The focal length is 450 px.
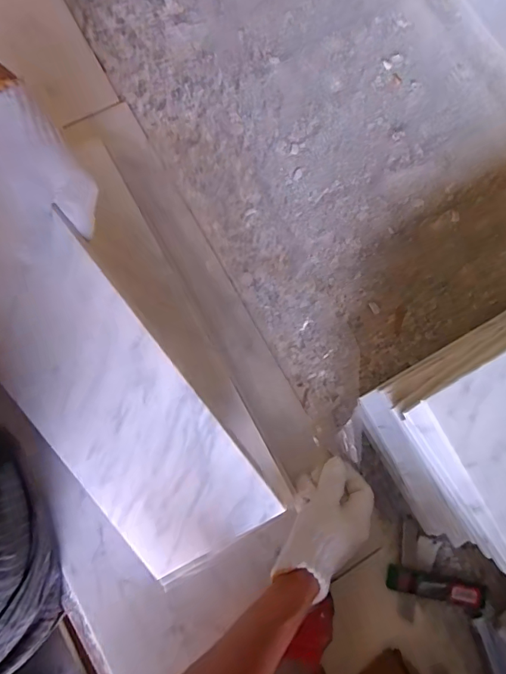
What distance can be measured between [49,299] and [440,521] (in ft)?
1.409

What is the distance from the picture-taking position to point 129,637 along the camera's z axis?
49.7 cm

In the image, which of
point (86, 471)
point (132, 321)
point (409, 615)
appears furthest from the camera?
point (409, 615)

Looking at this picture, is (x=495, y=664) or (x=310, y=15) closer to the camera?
(x=495, y=664)

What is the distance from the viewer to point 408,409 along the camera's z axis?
39.5 centimetres

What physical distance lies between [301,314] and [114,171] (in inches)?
10.67

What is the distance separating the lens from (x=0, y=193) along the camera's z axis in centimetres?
36.0

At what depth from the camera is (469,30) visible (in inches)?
22.92

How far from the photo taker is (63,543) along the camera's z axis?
0.492 metres

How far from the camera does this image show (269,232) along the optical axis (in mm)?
549

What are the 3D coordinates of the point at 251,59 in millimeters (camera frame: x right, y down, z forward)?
(-1, -377, 572)

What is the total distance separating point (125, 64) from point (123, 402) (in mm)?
452

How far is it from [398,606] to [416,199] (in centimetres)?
47.4

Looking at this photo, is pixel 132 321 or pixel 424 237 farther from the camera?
pixel 424 237

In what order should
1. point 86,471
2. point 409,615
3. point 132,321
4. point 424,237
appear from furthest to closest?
point 424,237 > point 409,615 > point 86,471 > point 132,321

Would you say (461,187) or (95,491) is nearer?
(95,491)

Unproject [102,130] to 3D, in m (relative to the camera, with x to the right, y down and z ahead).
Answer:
(-0.186, -0.258, 0.539)

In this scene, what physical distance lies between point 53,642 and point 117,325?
50.00 inches

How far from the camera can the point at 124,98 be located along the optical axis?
55.3 centimetres

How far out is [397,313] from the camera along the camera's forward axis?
0.545 metres

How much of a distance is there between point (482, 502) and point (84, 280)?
38.0 cm

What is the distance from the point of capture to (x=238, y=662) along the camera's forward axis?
35.0cm

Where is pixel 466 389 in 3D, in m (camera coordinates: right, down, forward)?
(0.185, 0.043, 0.384)
